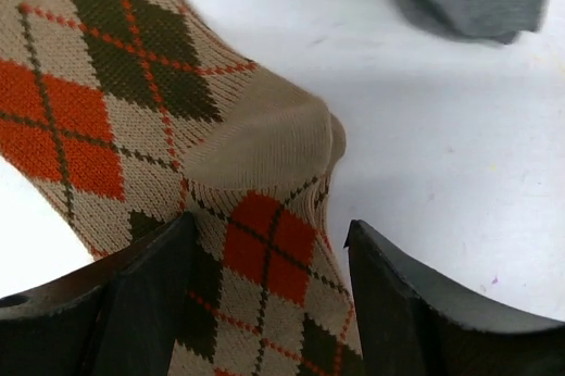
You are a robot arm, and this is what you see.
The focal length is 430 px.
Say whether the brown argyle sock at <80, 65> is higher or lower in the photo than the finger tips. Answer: higher
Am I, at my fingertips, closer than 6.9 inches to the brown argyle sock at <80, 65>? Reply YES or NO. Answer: YES
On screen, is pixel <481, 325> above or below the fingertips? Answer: below
